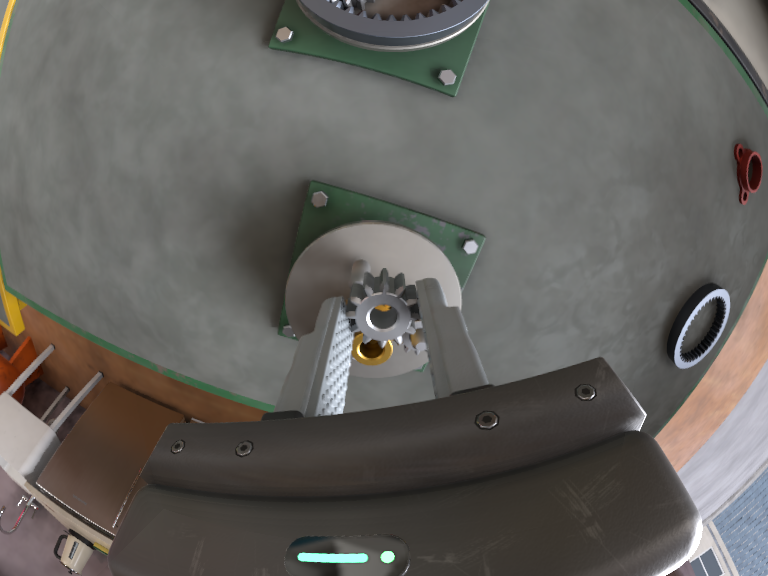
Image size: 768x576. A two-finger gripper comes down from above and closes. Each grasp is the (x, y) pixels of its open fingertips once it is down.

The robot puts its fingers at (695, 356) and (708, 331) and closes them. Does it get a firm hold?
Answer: No

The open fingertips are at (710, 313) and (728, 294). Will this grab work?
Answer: Yes

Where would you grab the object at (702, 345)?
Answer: [[668, 367], [684, 346]]

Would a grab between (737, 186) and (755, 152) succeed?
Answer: Yes

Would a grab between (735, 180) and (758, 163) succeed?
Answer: Yes

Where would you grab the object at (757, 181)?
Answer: [[744, 140], [747, 207]]

